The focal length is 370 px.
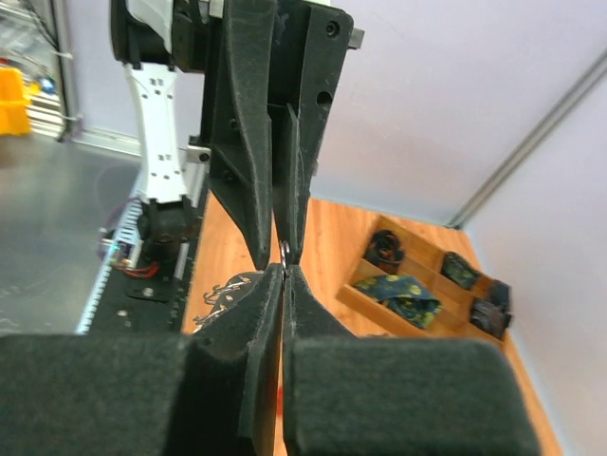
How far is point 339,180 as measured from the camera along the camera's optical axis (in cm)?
95.5

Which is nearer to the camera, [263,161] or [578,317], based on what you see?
[263,161]

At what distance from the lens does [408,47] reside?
725 mm

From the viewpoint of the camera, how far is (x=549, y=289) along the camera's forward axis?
77.4 centimetres

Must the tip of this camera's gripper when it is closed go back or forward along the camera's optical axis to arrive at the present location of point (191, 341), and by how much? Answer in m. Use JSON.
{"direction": "back", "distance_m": 0.114}

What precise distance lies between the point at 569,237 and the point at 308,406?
0.913m

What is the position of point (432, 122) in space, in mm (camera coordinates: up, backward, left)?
(238, -849, -306)

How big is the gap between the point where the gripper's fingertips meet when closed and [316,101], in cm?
8.5

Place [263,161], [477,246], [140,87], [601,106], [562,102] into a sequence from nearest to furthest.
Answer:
[263,161]
[140,87]
[601,106]
[562,102]
[477,246]

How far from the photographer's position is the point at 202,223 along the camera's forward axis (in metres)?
0.756

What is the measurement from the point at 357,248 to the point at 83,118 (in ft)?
2.211

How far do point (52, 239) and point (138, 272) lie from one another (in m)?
0.156

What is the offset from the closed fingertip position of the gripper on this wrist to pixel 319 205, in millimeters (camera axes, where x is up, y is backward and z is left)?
(68, -761, -52)

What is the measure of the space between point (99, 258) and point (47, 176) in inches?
8.83

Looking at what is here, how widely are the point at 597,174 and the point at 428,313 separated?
43.7 cm

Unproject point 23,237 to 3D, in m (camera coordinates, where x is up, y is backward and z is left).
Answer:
(-0.019, -0.610, 0.463)

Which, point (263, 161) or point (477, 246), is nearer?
point (263, 161)

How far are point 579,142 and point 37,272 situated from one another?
106.0 cm

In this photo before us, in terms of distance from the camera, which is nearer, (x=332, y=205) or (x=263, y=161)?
(x=263, y=161)

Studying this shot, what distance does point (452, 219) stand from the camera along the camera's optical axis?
108.0 cm

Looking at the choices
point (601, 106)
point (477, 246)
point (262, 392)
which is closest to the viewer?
point (262, 392)

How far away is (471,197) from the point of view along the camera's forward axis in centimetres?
102.2

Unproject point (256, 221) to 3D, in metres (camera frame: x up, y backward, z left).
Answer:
(0.002, -0.161, 0.019)

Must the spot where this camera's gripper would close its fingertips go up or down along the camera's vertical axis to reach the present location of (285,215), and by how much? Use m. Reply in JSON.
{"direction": "up", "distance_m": 0.024}

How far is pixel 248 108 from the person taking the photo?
0.162m

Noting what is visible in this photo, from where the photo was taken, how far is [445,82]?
78.0 centimetres

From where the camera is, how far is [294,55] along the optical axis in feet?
0.575
